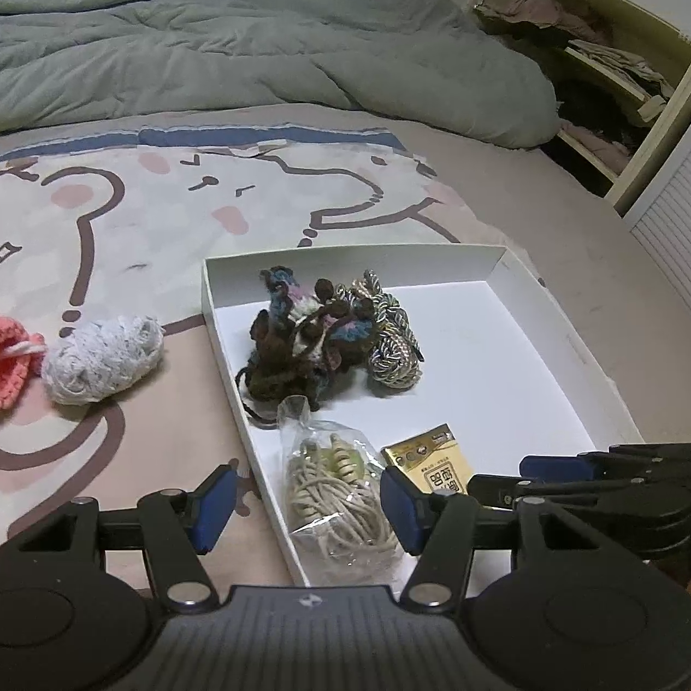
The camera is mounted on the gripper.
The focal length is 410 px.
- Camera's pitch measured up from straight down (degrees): 43°
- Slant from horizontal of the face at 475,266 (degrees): 81°
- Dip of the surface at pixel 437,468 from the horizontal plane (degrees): 2°
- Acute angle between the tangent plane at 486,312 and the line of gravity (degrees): 88°
